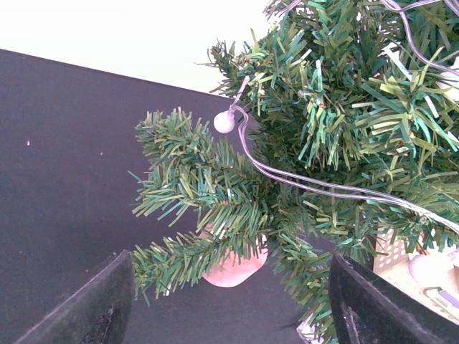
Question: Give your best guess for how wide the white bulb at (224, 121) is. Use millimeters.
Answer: I'd estimate 15 millimetres.

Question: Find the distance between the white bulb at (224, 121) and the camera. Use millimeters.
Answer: Its depth is about 204 millimetres.

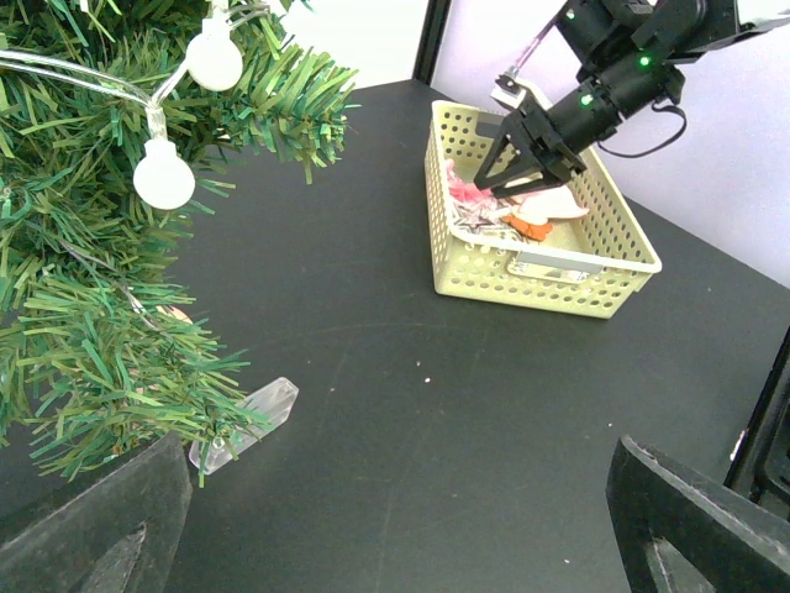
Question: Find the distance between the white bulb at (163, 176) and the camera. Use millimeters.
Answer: Its depth is about 132 millimetres.

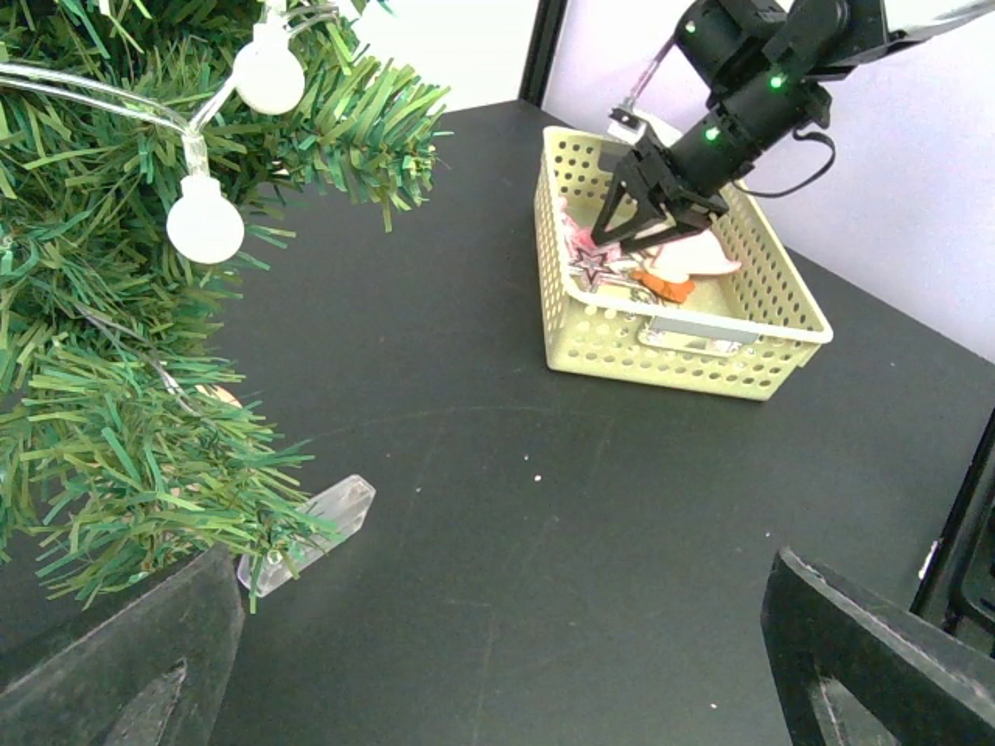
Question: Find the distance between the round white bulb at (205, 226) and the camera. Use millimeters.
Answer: Its depth is about 132 millimetres.

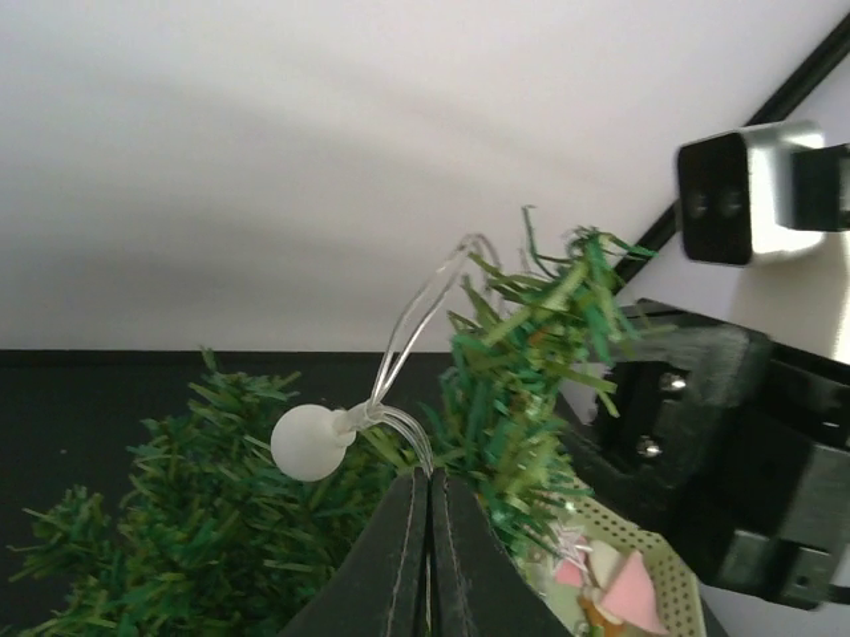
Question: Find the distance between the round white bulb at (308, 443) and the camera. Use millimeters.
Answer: Its depth is about 108 millimetres.

